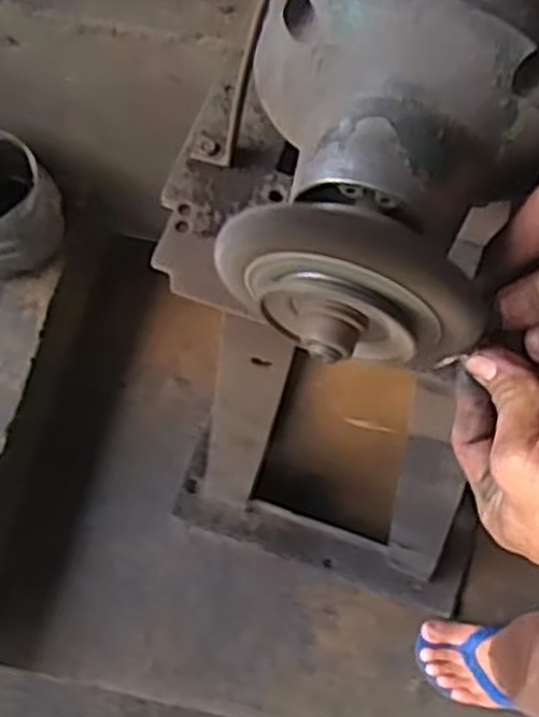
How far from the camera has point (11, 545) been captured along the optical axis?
1249 mm

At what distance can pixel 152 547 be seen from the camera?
4.247ft

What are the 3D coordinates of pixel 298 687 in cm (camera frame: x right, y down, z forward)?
(4.1, 46.3, 120.4)

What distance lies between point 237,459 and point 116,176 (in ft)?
1.618

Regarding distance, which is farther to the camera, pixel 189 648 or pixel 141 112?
pixel 189 648

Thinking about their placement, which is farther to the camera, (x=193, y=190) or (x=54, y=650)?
(x=54, y=650)

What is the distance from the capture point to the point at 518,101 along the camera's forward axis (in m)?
0.367

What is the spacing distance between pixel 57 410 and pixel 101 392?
0.246ft

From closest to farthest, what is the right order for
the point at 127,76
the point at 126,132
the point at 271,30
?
the point at 271,30, the point at 127,76, the point at 126,132

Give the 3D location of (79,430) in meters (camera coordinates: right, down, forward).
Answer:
(-0.299, 0.113, 1.341)

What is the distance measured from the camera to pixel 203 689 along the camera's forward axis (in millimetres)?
1225

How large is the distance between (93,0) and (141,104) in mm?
142

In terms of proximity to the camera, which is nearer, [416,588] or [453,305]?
[453,305]

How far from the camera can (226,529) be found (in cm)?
128.5

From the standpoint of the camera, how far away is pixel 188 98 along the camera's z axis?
102.7cm

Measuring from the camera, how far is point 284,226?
0.345 metres

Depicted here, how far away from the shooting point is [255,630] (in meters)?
1.228

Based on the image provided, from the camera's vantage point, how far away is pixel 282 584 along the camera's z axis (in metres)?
1.250

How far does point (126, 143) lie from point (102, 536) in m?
0.576

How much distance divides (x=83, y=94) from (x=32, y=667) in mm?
797

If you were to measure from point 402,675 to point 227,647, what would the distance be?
10.03 inches

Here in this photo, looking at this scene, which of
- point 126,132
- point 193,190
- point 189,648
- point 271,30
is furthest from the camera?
point 189,648

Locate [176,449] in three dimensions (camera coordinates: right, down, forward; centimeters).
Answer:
(-14.8, 14.6, 136.9)
